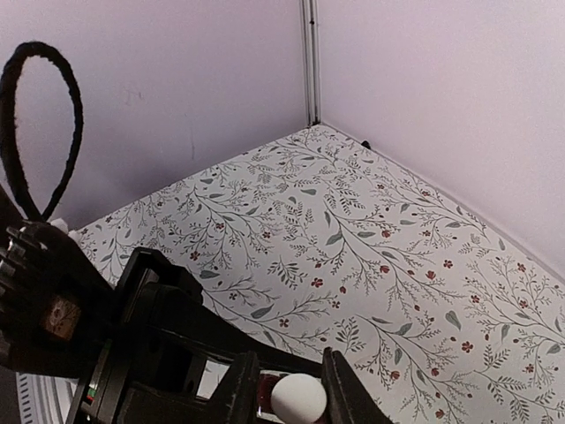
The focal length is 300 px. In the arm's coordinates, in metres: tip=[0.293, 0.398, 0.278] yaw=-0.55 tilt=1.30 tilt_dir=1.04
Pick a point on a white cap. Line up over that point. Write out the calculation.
White cap: pixel (299, 400)
Where the gripper would land: (290, 377)
Gap right in the image ≈ 0.005 m
Gap up in the image ≈ -0.017 m
Image right, in the arm's axes = (cos(yaw), sin(yaw)) = (cos(-0.55), sin(-0.55)) = (0.853, -0.523)
Image up, in the arm's axes = (-sin(yaw), cos(yaw)) = (0.523, 0.853)
Move = gap right × image right + gap up × image up = 0.005 × (0.853, -0.523) + (-0.017) × (0.523, 0.853) = (-0.005, -0.017) m
New position = tip + move = (0.293, 0.398) + (-0.005, -0.017) = (0.288, 0.381) m
Length of the move = √((-0.005)² + (-0.017)²) = 0.018 m
Already lined up (within 0.02 m)? 0.018 < 0.02, so yes
